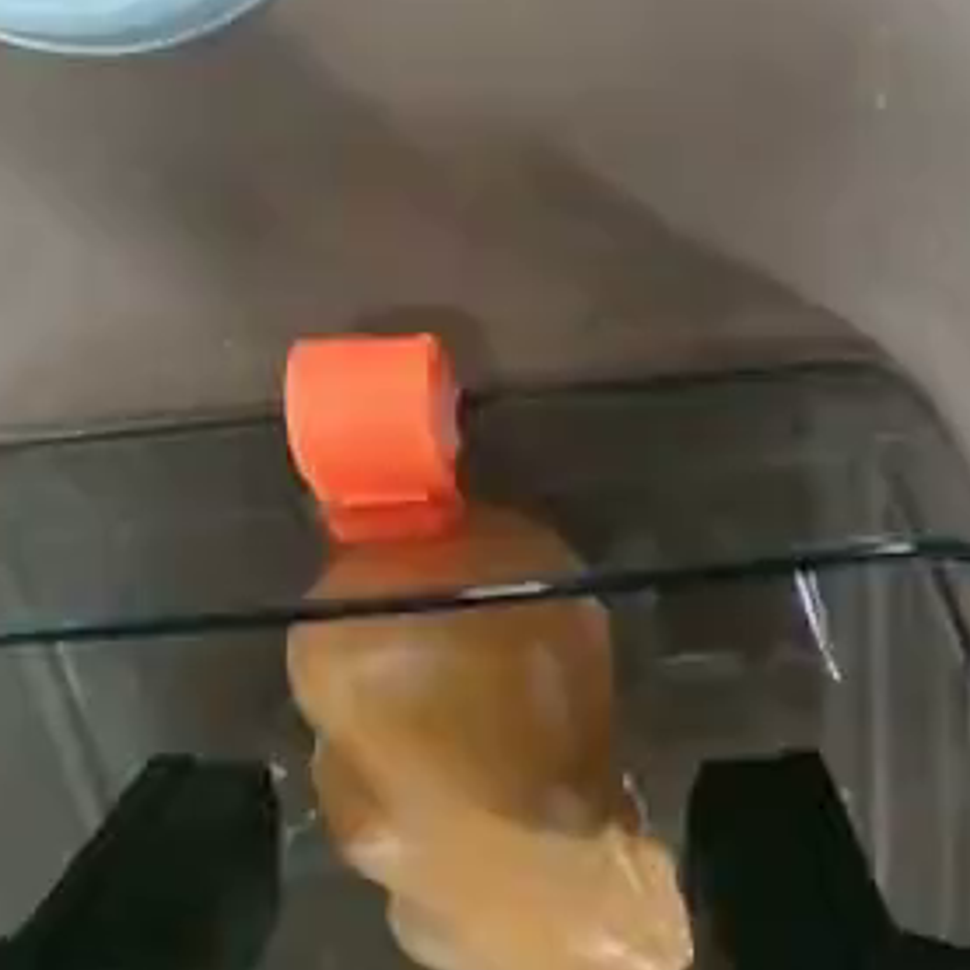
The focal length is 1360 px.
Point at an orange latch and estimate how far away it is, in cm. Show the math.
Pixel: (372, 418)
Edges: (372, 337), (372, 541)
Span in the image = 541 - 337 = 204 px
Actual span ≈ 2.1 cm
Depth = focal length × actual span / span in the image = 1360 × 2.1 / 204 = 14.0 cm
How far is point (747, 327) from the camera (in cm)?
16.1
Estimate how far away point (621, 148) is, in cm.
15.1
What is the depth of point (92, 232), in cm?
15.6
